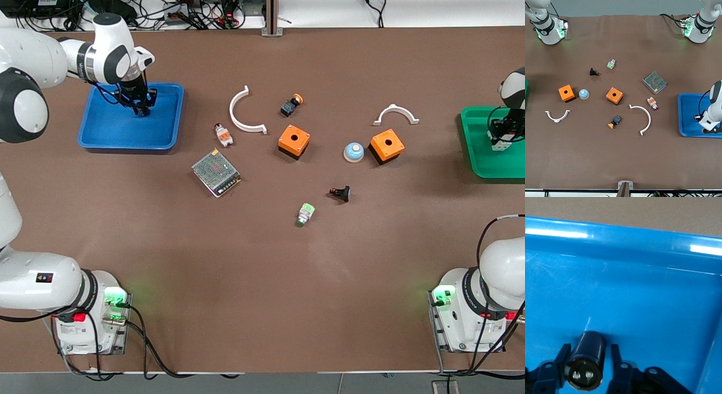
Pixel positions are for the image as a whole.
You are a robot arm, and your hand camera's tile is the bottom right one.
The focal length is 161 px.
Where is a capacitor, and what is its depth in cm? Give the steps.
Location: (587, 356)
Opposite edges: (568, 359), (603, 362)
Span in the image = sqrt((603 - 568)^2 + (362 - 359)^2) = 35 px
Physical span: about 2.7 cm
Depth = focal length * physical span / span in the image = 161 * 2.7 / 35 = 12.4 cm
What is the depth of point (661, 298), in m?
0.146
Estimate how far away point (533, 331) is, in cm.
16.7
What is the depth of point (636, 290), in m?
0.146
